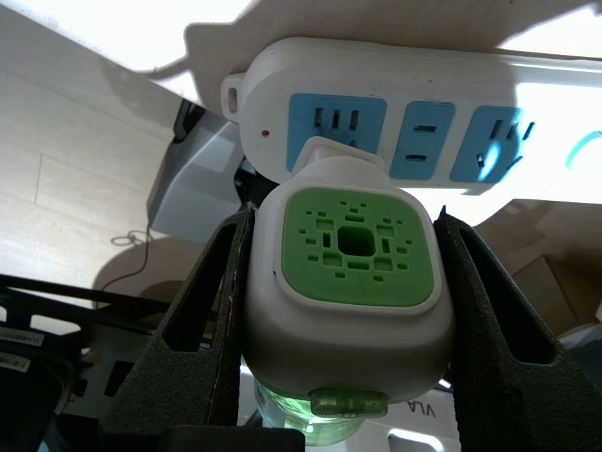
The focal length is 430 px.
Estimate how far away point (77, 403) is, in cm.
36.4
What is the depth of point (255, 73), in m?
0.176
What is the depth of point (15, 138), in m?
1.085
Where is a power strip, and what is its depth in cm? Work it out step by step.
Position in the image: (567, 129)
Endpoints: (455, 194), (466, 53)
Size in the image = √((466 − 455)² + (194 − 53)²) = 141 px
Real size ≈ 6.1 cm
Depth = focal length × real size ÷ size in the image = 430 × 6.1 ÷ 141 = 18.6 cm
